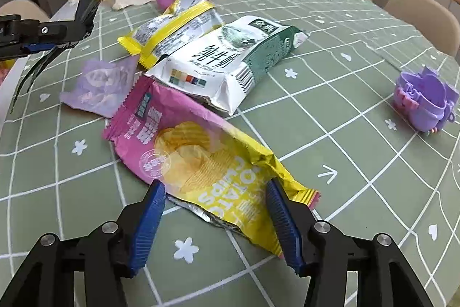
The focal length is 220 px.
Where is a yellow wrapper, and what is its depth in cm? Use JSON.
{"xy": [167, 137], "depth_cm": 13.9}
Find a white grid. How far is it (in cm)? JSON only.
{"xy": [161, 305], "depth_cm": 8.4}
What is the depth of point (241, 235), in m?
0.110
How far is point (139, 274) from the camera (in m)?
0.095
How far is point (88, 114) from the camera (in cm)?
17.3
